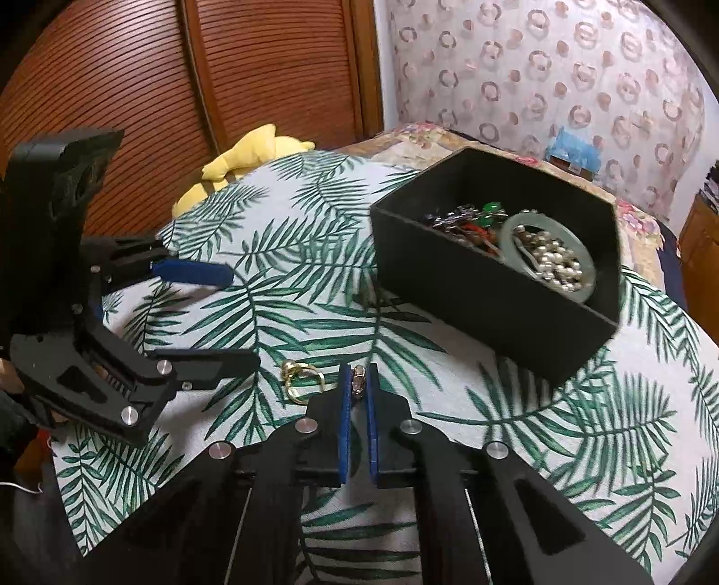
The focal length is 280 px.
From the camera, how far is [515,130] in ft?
4.524

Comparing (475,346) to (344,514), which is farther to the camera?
(475,346)

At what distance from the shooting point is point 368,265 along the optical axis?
187 mm

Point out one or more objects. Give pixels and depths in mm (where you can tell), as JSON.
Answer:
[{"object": "gold ring", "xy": [302, 382]}, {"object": "yellow plush toy", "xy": [243, 157], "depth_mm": 548}, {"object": "pale green bangle", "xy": [548, 256]}, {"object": "black box", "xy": [494, 287], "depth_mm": 108}]

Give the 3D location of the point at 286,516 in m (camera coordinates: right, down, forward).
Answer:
(-0.016, 0.047, 0.046)

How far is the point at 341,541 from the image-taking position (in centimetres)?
8.5

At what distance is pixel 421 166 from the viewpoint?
939mm

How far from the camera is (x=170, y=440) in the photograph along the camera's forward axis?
118mm

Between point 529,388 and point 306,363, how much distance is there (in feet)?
0.392

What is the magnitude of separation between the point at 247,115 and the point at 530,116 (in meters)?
1.688

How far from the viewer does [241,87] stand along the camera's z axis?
0.647m

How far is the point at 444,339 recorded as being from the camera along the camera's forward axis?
0.472 feet

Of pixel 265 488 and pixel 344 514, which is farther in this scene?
pixel 344 514

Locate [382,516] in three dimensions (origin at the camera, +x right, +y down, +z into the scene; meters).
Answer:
(0.010, 0.090, 0.092)

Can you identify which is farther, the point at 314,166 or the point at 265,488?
the point at 314,166

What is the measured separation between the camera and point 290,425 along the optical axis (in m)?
0.078

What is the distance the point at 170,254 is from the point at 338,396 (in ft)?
0.505

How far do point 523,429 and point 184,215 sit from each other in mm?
388
